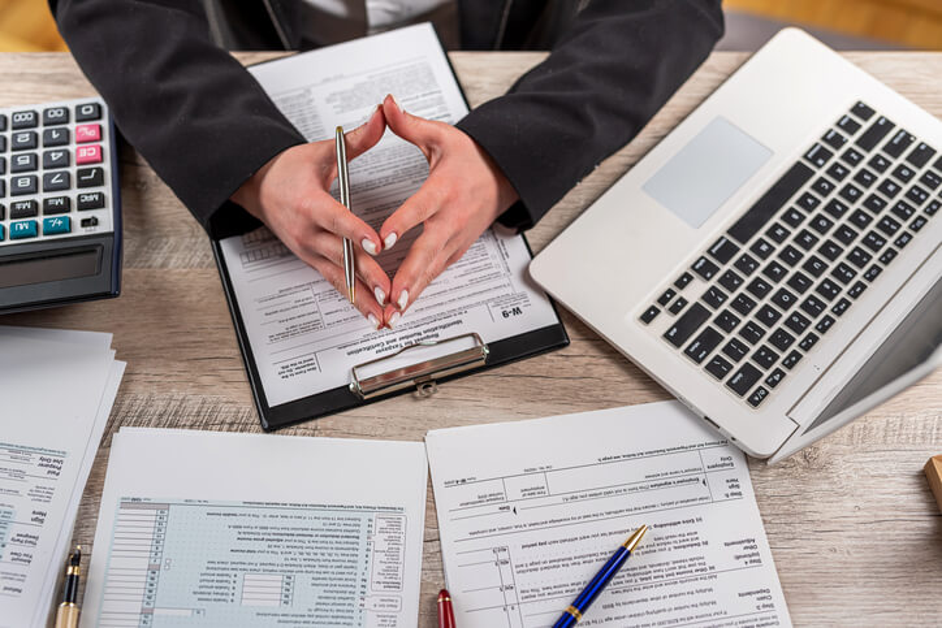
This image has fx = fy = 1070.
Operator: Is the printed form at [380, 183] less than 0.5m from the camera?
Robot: No
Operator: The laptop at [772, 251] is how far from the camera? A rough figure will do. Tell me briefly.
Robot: 0.79m or so.
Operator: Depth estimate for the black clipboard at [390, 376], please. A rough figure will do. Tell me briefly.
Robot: Somewhere near 0.77m.
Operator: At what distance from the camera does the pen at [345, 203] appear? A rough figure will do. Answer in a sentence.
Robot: The camera is 0.75m from the pen at [345, 203].
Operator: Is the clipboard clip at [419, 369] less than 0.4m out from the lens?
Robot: No
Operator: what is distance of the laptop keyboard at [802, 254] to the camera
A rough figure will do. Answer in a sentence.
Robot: That's 0.79m.
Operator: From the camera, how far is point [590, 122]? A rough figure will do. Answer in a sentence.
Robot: It's about 0.82m away.
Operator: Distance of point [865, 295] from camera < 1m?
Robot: Yes
